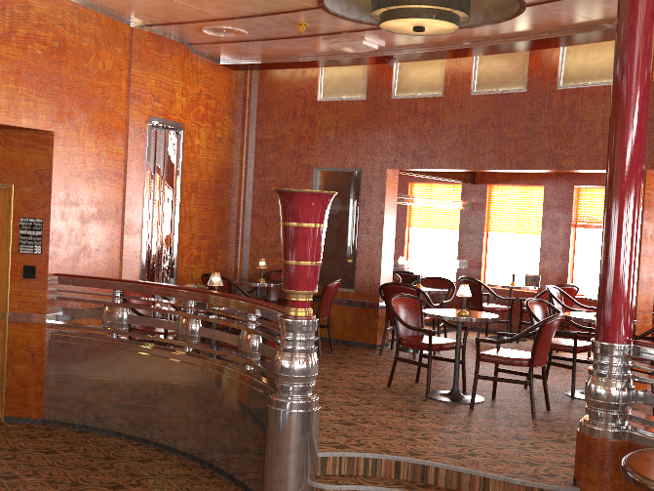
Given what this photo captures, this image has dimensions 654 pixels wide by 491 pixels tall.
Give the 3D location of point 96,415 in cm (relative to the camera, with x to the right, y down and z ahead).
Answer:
(-190, 139, 705)

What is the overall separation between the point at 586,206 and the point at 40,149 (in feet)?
23.2

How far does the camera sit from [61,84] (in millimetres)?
7173

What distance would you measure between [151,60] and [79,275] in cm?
240

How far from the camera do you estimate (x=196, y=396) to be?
6396 millimetres

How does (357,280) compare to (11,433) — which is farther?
(357,280)

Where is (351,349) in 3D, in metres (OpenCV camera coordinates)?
(0.27, 1.17, 9.69)

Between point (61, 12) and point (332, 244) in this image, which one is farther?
point (332, 244)

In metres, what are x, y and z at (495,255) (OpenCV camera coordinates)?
(2.35, 0.14, 12.09)

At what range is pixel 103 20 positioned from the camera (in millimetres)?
7693

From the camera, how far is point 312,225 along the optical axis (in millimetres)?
5115

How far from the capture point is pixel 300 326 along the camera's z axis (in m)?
5.15

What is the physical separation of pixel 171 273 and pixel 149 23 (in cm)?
255

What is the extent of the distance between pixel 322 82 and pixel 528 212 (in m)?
3.49

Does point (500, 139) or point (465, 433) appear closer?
point (465, 433)

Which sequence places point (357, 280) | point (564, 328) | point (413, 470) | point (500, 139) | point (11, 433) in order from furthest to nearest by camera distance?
point (564, 328)
point (357, 280)
point (500, 139)
point (11, 433)
point (413, 470)

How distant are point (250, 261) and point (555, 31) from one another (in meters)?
4.75

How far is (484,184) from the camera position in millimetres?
12078

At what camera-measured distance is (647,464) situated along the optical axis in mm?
3473

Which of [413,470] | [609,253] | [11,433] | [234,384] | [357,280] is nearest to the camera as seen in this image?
[609,253]

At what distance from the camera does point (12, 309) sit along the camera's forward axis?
283 inches

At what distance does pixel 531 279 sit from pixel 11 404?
6.70m

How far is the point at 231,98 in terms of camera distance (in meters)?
10.3
